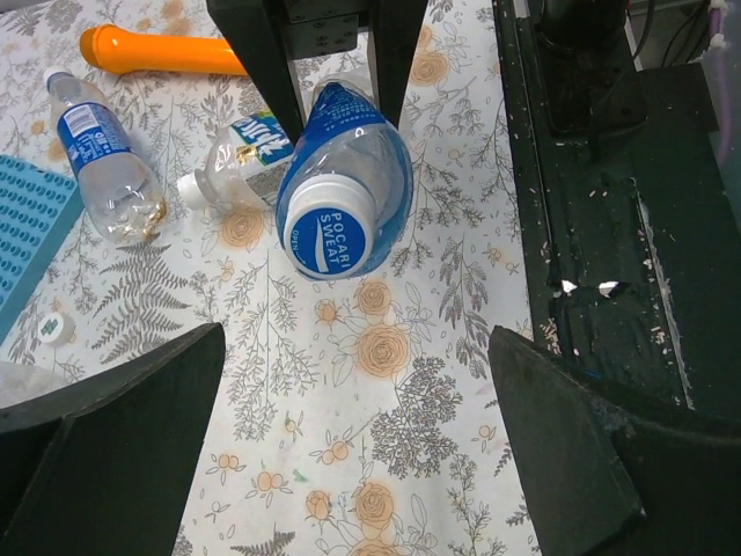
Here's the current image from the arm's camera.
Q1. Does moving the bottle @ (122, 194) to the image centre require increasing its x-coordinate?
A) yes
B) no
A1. A)

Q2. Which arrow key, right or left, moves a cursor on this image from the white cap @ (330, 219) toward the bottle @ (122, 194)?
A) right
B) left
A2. B)

